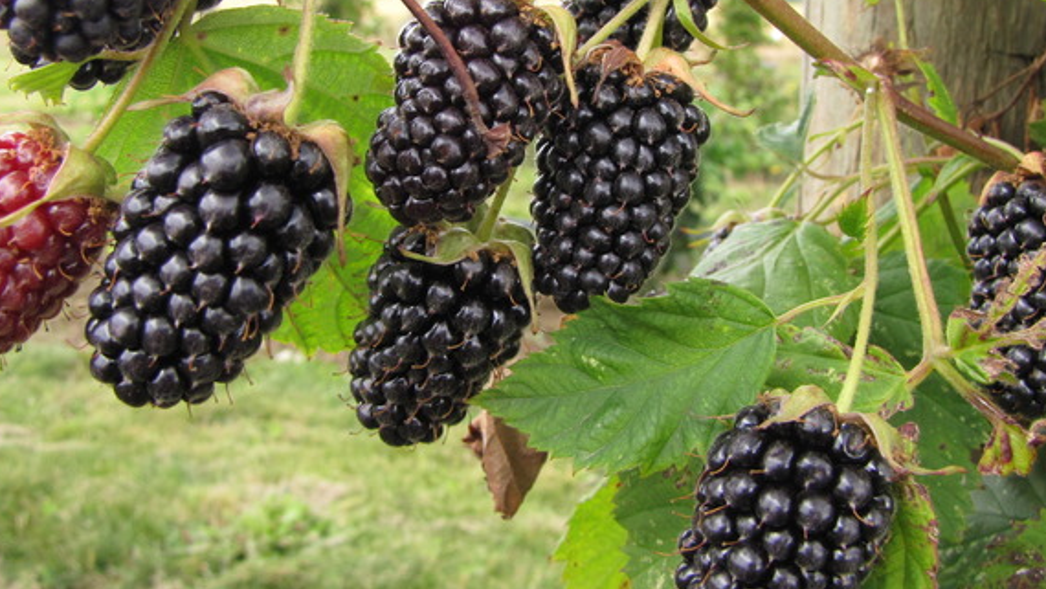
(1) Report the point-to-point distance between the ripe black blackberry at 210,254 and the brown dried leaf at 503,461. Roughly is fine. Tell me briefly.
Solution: Roughly 3 in.
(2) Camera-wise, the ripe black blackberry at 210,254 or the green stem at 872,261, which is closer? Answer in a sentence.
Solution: The closer one is the ripe black blackberry.
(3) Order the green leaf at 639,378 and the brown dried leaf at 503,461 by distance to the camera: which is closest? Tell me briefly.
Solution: Closer: the green leaf
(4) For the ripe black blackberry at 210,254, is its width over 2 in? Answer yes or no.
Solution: no
